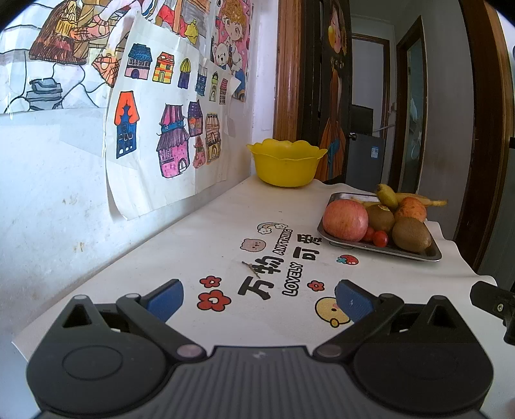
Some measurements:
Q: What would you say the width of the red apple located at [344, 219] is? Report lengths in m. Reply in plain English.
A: To grasp the red apple located at [344, 219], the gripper must open about 0.068 meters.
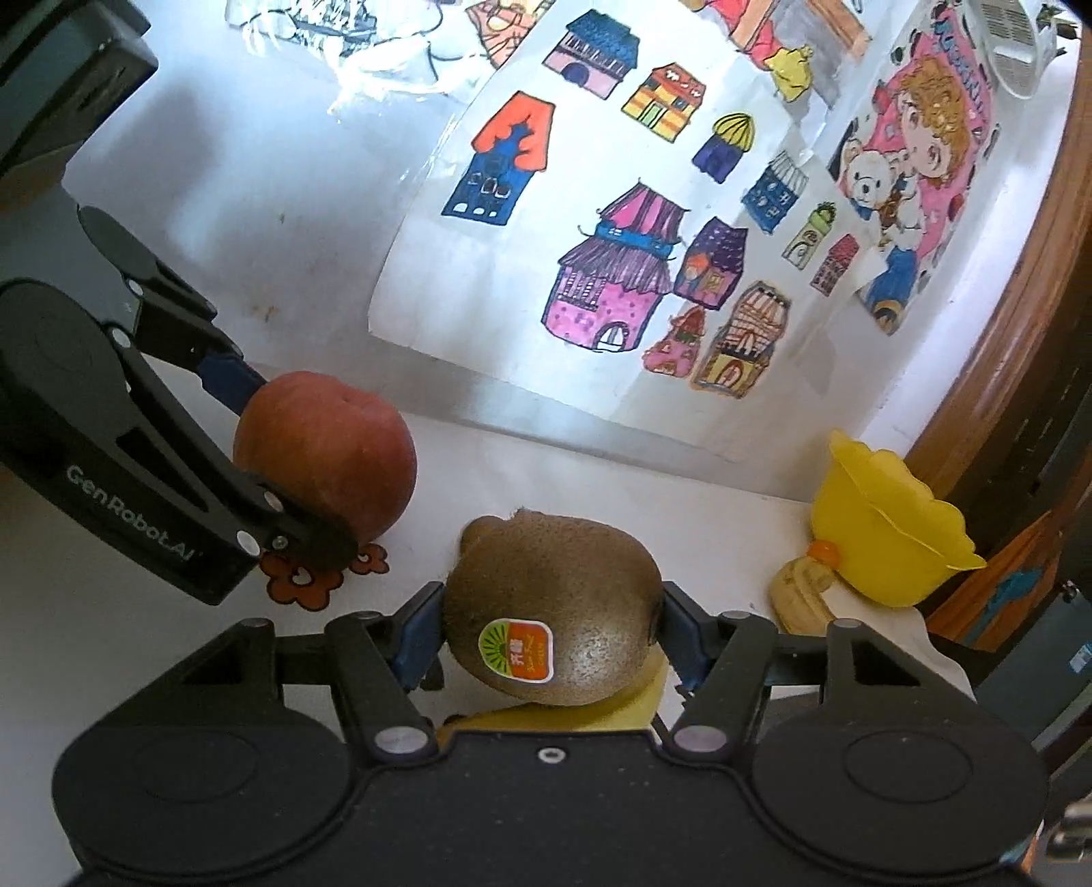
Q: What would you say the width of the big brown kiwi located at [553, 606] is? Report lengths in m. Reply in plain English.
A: To grasp the big brown kiwi located at [553, 606], the gripper must open about 0.055 meters.
